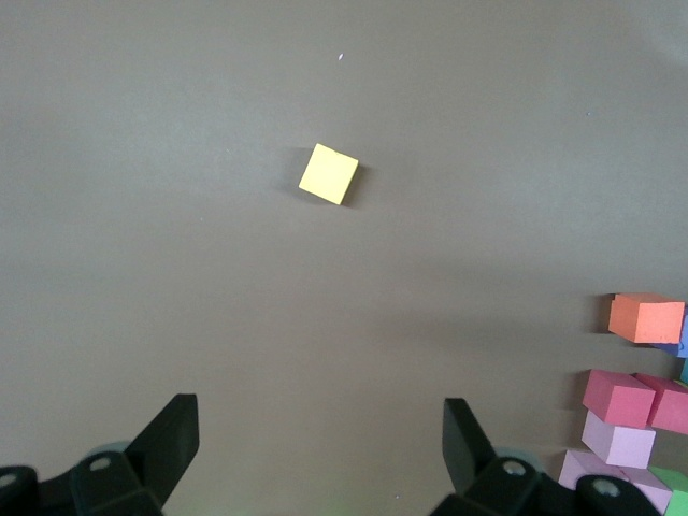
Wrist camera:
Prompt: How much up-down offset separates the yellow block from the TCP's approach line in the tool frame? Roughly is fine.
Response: up: 14 centimetres

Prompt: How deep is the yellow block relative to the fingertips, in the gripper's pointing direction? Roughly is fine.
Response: 40 centimetres

